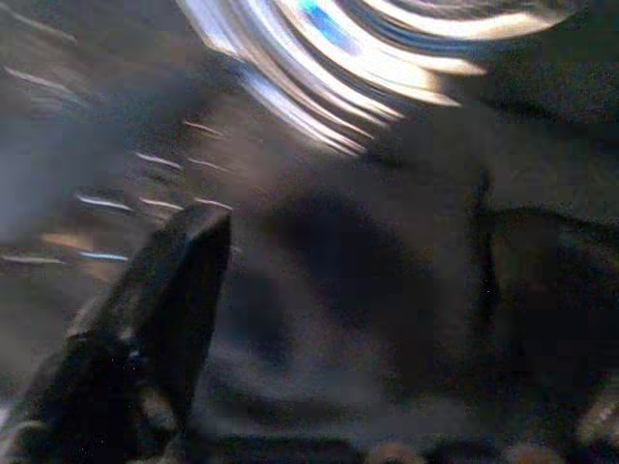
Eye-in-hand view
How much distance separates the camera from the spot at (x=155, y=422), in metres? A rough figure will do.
0.06
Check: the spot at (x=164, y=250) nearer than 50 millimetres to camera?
No
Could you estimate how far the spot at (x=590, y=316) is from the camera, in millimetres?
70
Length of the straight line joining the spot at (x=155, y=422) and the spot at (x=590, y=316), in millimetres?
77
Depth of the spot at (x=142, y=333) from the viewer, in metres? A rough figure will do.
0.06
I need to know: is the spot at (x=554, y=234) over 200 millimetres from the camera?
No
